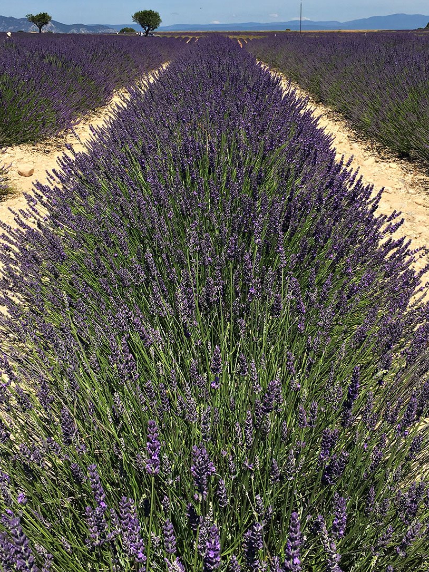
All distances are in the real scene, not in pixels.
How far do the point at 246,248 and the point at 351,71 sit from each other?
8.77m

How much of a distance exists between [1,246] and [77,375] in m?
1.39

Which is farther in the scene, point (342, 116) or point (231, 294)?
point (342, 116)

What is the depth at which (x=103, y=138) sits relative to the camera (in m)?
4.13

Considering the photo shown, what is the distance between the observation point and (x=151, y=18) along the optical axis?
3872cm

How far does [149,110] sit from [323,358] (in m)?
3.72

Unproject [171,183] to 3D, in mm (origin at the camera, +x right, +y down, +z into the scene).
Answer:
(-275, -646, 2859)

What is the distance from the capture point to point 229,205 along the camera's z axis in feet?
8.06

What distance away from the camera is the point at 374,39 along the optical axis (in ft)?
51.7

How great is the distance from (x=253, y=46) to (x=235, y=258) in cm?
2586

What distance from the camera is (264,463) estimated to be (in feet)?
4.30

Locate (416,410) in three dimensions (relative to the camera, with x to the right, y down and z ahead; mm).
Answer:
(607, 376, 1353)

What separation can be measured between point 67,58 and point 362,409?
10643mm

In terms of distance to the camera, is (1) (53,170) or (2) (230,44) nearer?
(1) (53,170)

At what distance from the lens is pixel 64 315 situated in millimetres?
2102

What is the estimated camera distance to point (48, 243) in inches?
104

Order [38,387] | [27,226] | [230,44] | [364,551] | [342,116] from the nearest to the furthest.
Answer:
[364,551]
[38,387]
[27,226]
[342,116]
[230,44]

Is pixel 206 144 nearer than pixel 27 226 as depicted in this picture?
No

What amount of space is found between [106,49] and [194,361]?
1461cm

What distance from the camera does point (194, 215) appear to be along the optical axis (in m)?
2.53

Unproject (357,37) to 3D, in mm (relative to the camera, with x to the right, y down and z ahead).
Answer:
(5750, -10013, 18149)

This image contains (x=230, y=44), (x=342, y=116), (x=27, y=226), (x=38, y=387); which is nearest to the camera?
(x=38, y=387)

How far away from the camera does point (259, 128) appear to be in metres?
3.74
